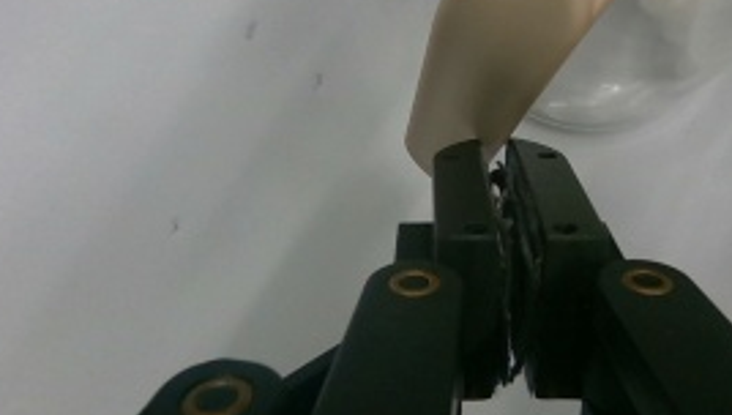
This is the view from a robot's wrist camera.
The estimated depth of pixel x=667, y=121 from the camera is 16 cm.
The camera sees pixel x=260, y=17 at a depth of 16 cm.
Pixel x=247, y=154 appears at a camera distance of 16 cm.
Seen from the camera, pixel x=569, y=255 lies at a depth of 8 cm.
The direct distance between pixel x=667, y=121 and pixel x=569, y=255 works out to 10 cm.
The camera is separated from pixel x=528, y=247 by 9 cm.
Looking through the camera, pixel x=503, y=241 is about 9 cm away.
